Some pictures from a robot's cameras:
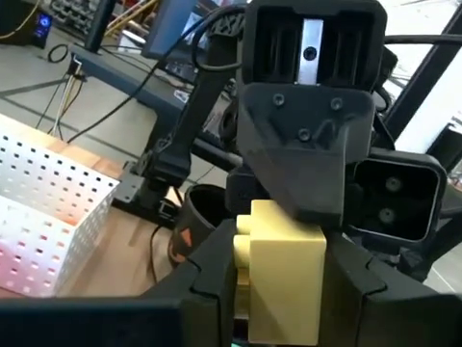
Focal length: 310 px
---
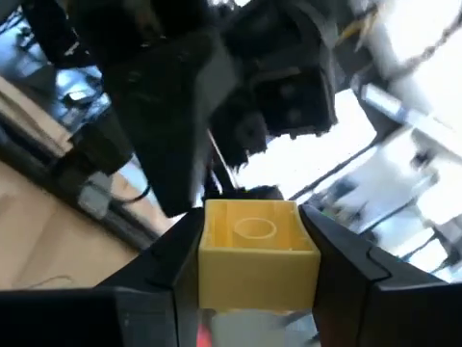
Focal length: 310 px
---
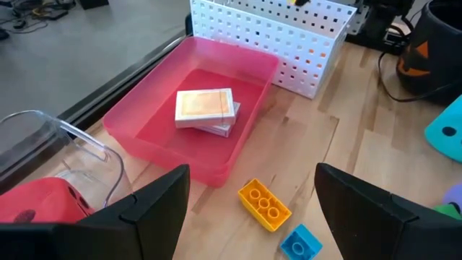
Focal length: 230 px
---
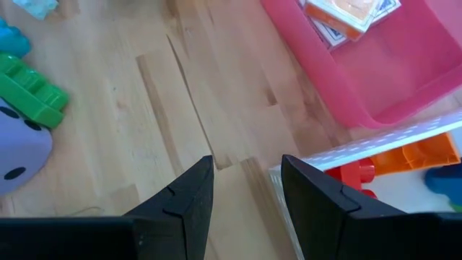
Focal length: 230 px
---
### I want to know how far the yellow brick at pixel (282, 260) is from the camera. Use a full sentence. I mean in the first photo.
The distance between the lens and the yellow brick at pixel (282, 260) is 3 inches.

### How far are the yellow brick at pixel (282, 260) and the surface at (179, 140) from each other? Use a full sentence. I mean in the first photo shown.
Taking depth into account, the yellow brick at pixel (282, 260) and the surface at (179, 140) are 21 inches apart.

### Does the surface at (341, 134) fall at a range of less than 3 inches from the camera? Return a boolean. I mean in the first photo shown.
False

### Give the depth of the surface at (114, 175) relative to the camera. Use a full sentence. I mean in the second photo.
Looking through the camera, the surface at (114, 175) is about 27 inches away.

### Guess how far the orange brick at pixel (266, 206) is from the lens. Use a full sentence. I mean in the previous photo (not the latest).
The depth of the orange brick at pixel (266, 206) is 12 inches.

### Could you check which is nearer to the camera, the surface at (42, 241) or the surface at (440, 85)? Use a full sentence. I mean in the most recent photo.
In the comparison between the surface at (42, 241) and the surface at (440, 85), the closer to the camera is the surface at (42, 241).

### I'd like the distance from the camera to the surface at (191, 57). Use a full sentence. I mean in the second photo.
Relative to the camera, the surface at (191, 57) sits at a depth of 5 inches.

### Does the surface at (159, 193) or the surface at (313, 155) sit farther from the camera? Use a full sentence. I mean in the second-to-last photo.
Of the surface at (159, 193) and the surface at (313, 155), the one farther from the camera is the surface at (313, 155).

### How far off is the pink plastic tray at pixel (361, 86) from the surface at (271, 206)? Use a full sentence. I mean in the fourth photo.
Measured point to point, the surface at (271, 206) and the pink plastic tray at pixel (361, 86) are 6 inches apart.

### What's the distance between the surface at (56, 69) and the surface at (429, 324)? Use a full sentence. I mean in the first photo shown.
The estimated distance from the surface at (429, 324) to the surface at (56, 69) is 182 inches.

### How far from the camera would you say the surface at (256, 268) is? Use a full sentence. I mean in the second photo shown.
From where the picture was taken, the surface at (256, 268) is about 3 inches away.

